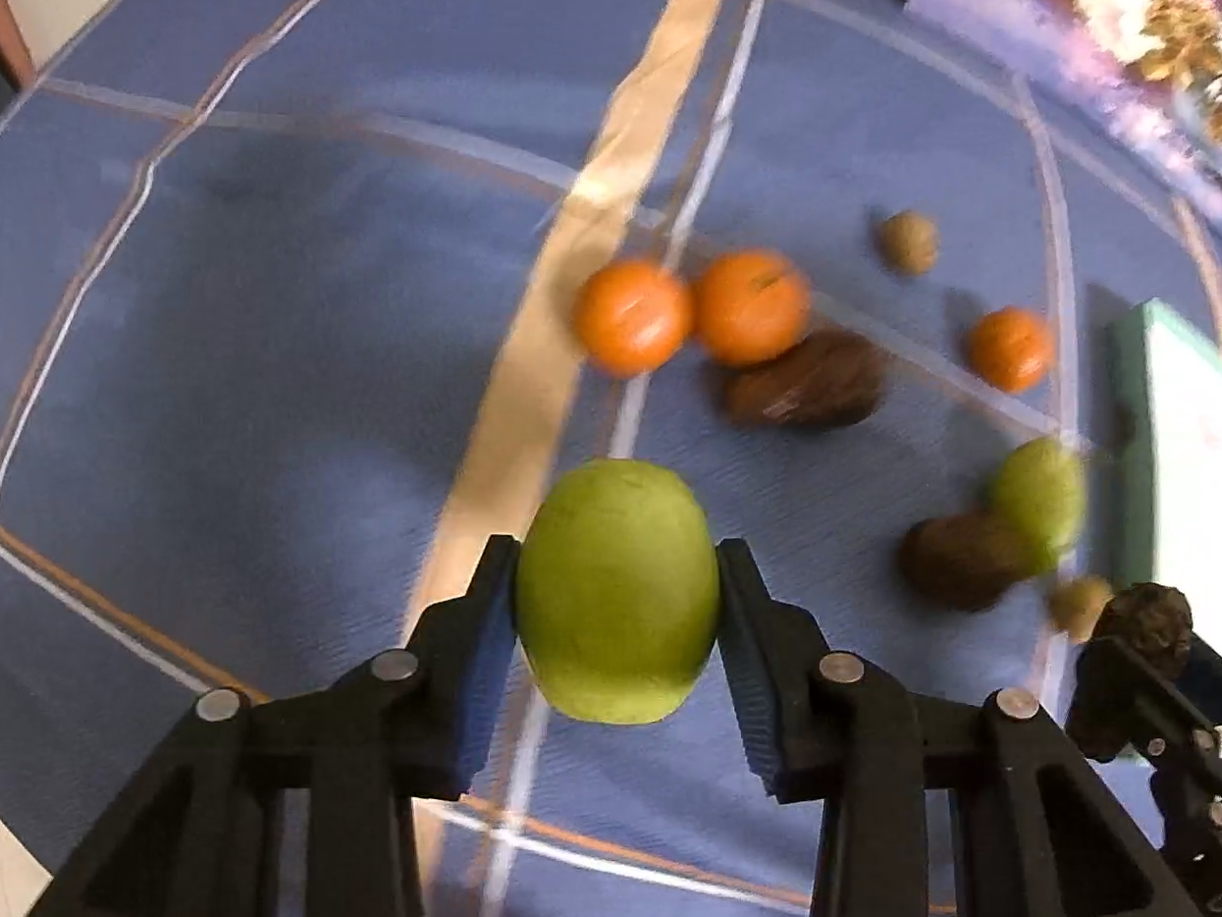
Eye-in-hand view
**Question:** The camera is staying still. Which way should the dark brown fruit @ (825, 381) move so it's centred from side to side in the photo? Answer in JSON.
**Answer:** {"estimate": "left"}

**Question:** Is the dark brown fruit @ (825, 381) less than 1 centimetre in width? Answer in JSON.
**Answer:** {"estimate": false}

